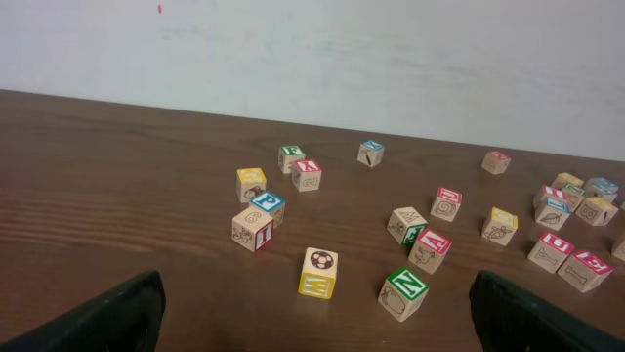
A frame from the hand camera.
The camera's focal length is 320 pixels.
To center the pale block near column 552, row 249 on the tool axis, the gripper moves 26.8 cm right and 15.8 cm down.
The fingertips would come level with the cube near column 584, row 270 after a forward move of 18.8 cm.
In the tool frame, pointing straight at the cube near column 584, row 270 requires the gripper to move down.
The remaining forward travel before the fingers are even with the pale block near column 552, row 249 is 21.1 cm.
